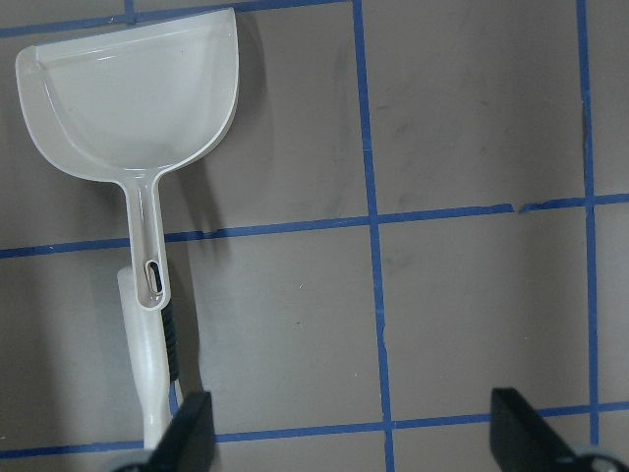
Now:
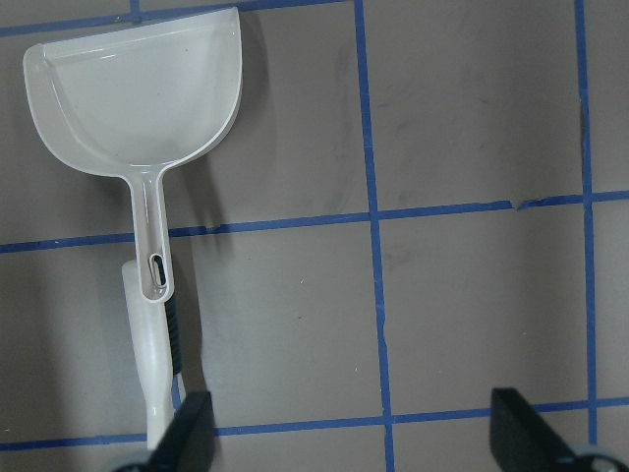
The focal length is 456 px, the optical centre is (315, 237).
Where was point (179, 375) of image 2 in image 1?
[176, 381]
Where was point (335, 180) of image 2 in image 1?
[334, 184]
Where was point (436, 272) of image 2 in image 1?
[437, 277]
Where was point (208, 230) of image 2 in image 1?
[205, 235]
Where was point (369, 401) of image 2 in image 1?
[368, 407]
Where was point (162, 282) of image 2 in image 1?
[158, 289]
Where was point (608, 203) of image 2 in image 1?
[610, 206]
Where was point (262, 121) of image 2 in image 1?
[260, 124]
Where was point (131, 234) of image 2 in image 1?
[126, 239]
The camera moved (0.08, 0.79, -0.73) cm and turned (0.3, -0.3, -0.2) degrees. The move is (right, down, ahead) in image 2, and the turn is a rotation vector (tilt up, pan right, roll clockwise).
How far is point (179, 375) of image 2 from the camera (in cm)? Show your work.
Same point in image 1: (176, 381)
Lens distortion: small
Corrected for the turn = (176, 381) rotated by (-0.3, 0.3, 0.2) degrees = (178, 383)
Shift in y = 383 - 375 = 8 px, too small to triangulate
Estimated depth: about 52.8 cm
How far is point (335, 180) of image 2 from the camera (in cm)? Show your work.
Same point in image 1: (334, 184)
Lens distortion: small
Corrected for the turn = (334, 184) rotated by (-0.3, 0.3, 0.2) degrees = (337, 186)
Shift in y = 186 - 180 = 6 px, too small to triangulate
Estimated depth: about 50.5 cm
